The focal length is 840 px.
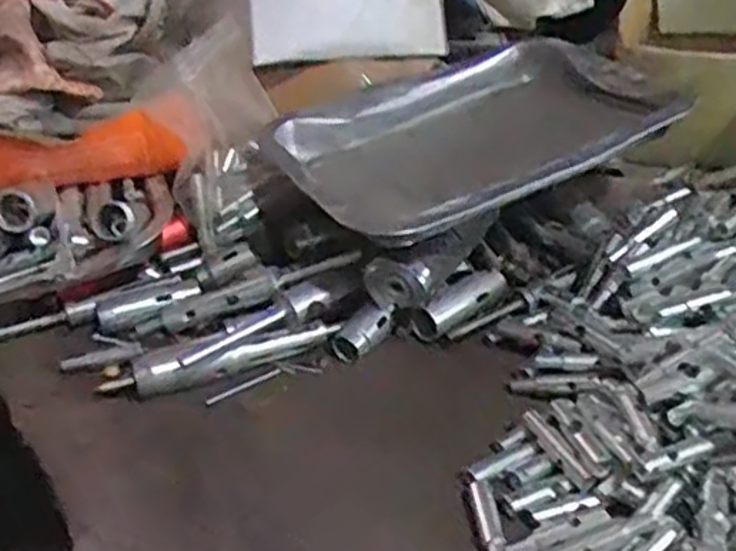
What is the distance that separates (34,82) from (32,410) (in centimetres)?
21.4

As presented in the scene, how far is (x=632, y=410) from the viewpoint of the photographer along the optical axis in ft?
1.432

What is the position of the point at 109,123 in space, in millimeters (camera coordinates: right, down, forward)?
(-172, -101, 551)

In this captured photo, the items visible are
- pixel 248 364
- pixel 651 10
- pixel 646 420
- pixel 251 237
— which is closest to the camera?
pixel 646 420

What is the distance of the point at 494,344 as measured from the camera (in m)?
0.528

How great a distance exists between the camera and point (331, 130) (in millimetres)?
597

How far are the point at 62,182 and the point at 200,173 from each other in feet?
0.308

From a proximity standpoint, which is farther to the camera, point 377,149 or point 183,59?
point 377,149

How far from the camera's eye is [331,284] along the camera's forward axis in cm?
52.9

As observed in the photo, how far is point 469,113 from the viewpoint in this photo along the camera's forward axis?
625mm

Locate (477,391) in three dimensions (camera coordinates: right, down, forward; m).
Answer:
(0.065, 0.069, 0.501)

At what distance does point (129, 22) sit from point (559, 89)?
0.323 metres

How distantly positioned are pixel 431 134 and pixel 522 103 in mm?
84

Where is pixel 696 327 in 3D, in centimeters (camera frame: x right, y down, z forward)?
(17.3, 2.7, 45.0)

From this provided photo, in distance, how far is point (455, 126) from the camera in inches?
24.42

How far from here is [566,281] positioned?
0.564 meters

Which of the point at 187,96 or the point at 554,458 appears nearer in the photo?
the point at 554,458

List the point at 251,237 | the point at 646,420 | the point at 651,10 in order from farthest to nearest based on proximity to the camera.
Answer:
the point at 651,10, the point at 251,237, the point at 646,420

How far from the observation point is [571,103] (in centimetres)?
65.6

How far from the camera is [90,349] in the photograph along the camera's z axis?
538 millimetres

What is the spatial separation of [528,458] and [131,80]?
0.365 metres

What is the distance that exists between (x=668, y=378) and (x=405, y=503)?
150 mm
